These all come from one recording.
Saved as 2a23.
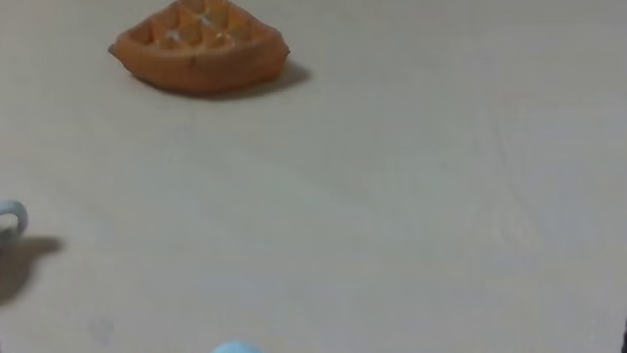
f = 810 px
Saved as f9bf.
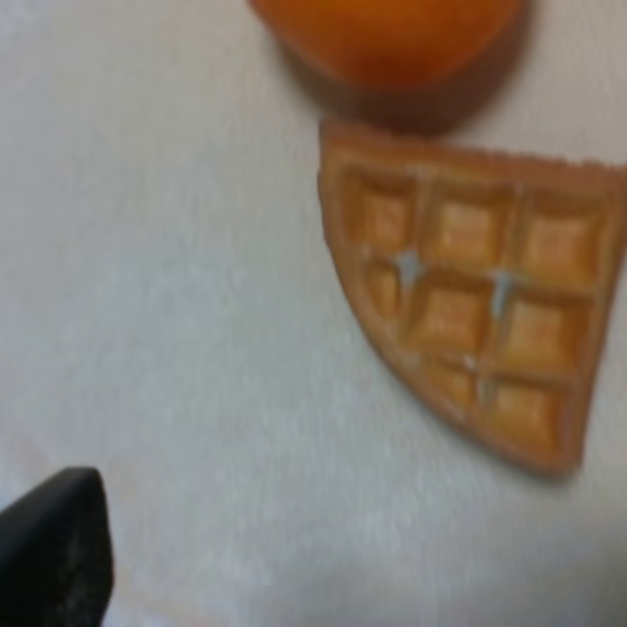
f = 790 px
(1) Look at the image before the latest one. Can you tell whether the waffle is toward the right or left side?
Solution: left
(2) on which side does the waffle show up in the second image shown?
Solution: right
